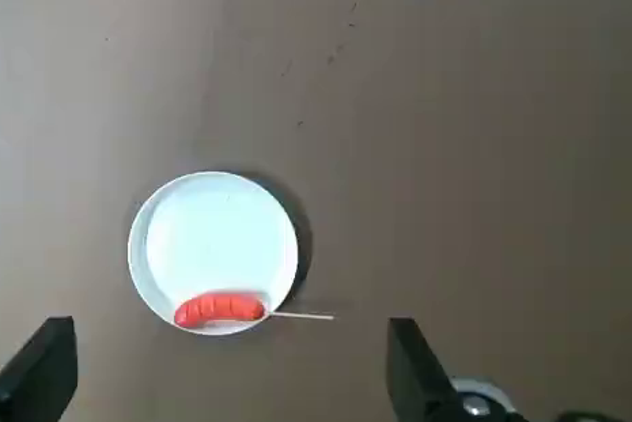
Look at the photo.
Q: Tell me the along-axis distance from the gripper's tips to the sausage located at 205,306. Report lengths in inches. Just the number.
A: 15.5
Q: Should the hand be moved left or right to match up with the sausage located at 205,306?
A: left
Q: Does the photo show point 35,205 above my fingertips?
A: yes
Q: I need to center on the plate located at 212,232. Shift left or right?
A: left
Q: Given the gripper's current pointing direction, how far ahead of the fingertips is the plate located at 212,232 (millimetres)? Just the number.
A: 416
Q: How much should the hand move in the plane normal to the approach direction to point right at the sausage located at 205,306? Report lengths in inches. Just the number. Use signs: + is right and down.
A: -2.2, 6.9
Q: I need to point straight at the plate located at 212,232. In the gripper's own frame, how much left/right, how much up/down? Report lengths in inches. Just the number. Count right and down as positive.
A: -2.0, 3.8
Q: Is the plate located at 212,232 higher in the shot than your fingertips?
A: yes
